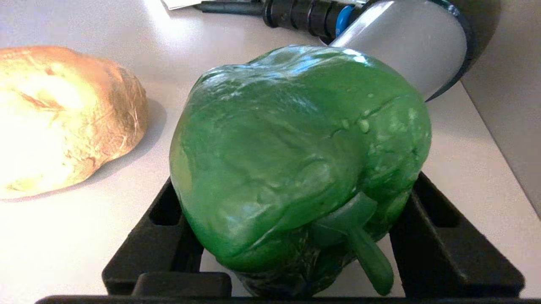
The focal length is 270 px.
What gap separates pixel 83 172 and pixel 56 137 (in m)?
0.022

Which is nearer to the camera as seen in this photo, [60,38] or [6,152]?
[6,152]

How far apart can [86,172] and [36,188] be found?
20 mm

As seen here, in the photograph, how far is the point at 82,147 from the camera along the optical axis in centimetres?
12.0

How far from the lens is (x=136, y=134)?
0.144 m

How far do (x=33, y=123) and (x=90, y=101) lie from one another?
0.072ft

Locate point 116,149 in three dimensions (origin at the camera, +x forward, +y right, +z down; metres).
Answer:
(0.135, -0.078, -0.002)

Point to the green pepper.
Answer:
[295,160]

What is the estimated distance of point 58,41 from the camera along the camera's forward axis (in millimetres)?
235

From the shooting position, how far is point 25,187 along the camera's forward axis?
11.7 cm

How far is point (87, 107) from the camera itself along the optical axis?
0.387 ft

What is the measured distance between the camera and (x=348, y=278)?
12.5cm

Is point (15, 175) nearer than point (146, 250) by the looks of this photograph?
No

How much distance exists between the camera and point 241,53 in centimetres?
24.7

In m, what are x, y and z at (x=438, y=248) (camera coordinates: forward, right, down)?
(0.072, 0.044, 0.026)

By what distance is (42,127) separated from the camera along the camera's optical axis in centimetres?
11.1

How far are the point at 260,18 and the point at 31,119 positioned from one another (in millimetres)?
245

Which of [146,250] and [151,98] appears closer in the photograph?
[146,250]
